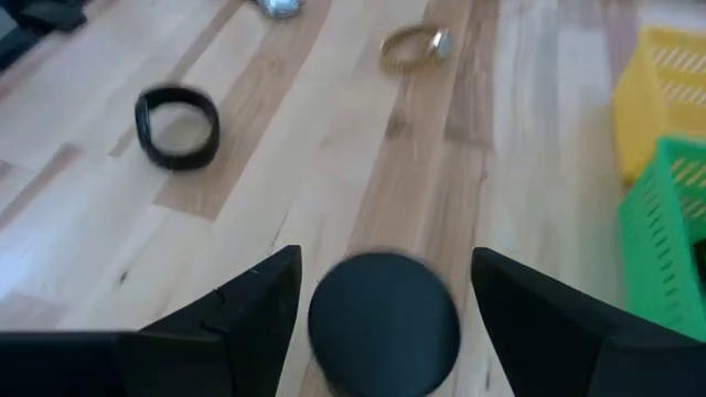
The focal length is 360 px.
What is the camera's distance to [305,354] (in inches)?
7.60

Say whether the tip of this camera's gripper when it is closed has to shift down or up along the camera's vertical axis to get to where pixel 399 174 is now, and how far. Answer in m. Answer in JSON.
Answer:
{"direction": "up", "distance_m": 0.036}

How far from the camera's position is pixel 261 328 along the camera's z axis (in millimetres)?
74

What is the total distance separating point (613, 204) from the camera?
24.8 centimetres

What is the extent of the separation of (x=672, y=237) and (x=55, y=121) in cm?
40.6

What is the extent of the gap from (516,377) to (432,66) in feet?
0.94

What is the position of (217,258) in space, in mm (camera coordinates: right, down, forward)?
(-83, 36, 220)

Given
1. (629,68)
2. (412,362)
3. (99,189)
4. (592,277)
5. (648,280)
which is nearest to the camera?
(412,362)

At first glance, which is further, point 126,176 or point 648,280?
point 126,176

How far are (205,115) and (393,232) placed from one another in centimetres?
16.9

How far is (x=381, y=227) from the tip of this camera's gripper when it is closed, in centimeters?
12.5

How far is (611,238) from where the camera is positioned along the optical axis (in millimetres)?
234

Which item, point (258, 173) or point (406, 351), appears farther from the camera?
point (258, 173)

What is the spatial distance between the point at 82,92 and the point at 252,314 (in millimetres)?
319

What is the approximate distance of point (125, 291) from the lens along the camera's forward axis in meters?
0.21

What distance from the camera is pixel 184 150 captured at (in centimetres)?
26.2

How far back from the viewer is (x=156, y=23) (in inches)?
13.41

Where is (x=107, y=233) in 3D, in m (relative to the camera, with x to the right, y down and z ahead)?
(-0.156, 0.021, 0.227)

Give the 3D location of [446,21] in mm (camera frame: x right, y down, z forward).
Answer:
(92, -177, 354)

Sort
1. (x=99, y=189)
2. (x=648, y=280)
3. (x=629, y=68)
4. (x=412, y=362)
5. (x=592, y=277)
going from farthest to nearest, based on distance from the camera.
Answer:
(x=629, y=68)
(x=99, y=189)
(x=592, y=277)
(x=648, y=280)
(x=412, y=362)

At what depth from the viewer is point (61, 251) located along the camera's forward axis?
0.22m

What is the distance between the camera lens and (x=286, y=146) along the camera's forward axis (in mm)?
267

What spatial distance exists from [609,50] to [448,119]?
19.2 centimetres

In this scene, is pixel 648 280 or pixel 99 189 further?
pixel 99 189

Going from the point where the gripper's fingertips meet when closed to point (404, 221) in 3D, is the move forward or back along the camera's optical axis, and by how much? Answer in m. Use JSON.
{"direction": "forward", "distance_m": 0.128}

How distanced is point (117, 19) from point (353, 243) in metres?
0.32

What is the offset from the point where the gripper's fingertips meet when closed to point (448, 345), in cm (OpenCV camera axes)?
(1.7, 2.4, -0.4)
